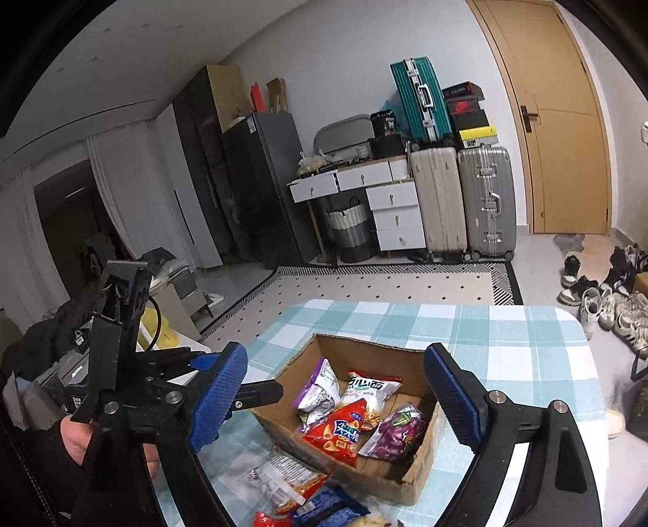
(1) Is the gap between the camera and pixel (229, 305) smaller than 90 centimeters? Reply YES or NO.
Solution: NO
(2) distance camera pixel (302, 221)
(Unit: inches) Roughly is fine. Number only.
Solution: 94
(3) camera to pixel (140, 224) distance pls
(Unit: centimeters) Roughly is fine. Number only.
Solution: 263
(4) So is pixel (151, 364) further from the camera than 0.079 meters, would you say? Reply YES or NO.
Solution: YES
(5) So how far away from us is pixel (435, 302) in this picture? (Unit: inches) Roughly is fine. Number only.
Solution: 55
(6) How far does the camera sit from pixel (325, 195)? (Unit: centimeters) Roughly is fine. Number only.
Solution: 211
